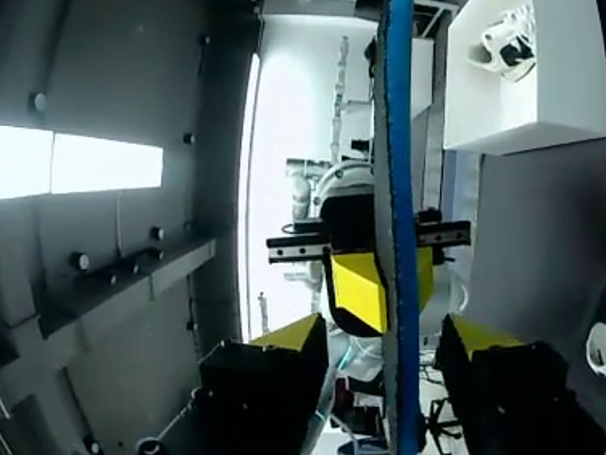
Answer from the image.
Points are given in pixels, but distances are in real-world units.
- How far apart, point to point, are pixel <353, 66> and pixel <600, 57>?
- 4.33 m
- What is the distance between the camera and pixel <131, 184>?
- Depth: 2.04 m.
- distance camera pixel <353, 66>
- It's 4.17 m away.
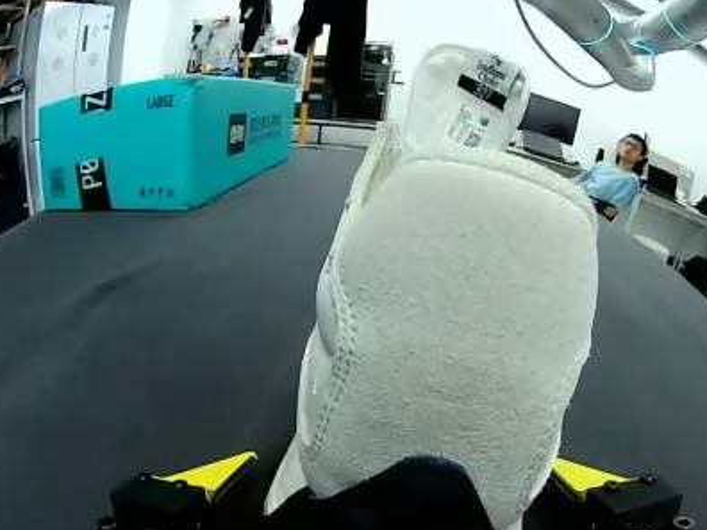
- How far apart, point to point, are pixel <182, 325> and the teal box at <161, 140>?
- 0.27 m
- What is the distance between the camera and the teal box at <161, 140>?
- Depth: 0.37 m.
- distance camera pixel <156, 463>
- It's 0.12 m away.
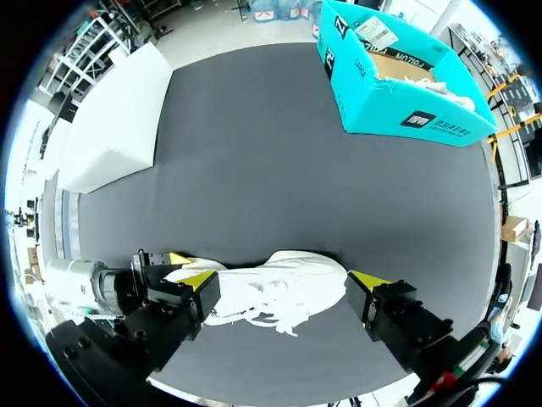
- How far apart, point to point, are the sneaker at <271, 292> and the teal box at <398, 94>?
- 0.30 m
- What is the distance between the camera and the sneaker at <271, 292>?
- Depth: 0.19 m.
- distance camera pixel <220, 211>
- It's 0.29 m away.
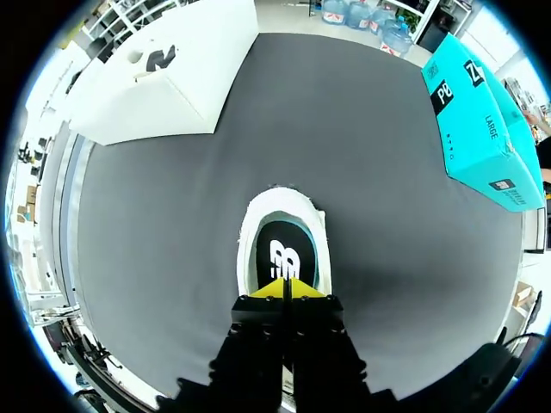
- How far apart, point to point, are the dark insole at <284, 259> and pixel <396, 217>?
- 0.17 m
- What is the distance between the camera and the dark insole at <284, 259>?
- Depth: 0.15 m.
- distance camera pixel <169, 113>
- It's 0.17 m away.
